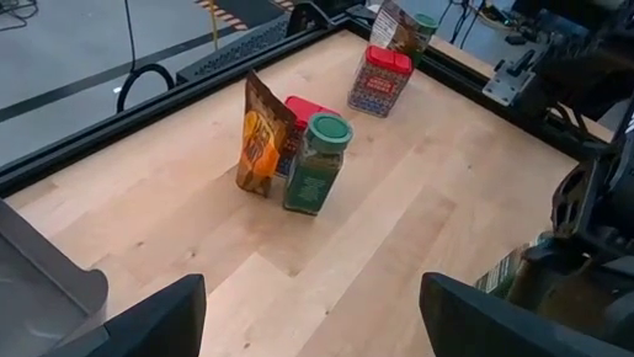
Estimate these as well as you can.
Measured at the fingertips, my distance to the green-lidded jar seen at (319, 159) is 286 millimeters.
